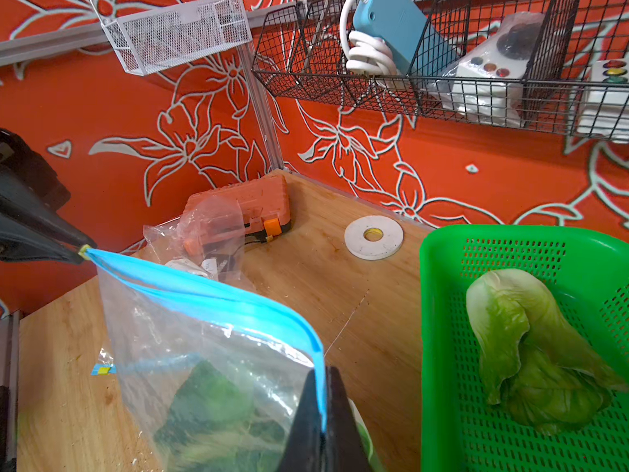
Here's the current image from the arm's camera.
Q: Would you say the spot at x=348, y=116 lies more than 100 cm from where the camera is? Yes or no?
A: no
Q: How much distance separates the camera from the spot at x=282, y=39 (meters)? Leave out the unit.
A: 0.64
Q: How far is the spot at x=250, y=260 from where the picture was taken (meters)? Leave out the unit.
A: 0.61
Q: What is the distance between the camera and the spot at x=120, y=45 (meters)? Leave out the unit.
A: 0.53
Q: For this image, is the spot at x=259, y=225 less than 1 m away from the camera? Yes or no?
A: yes
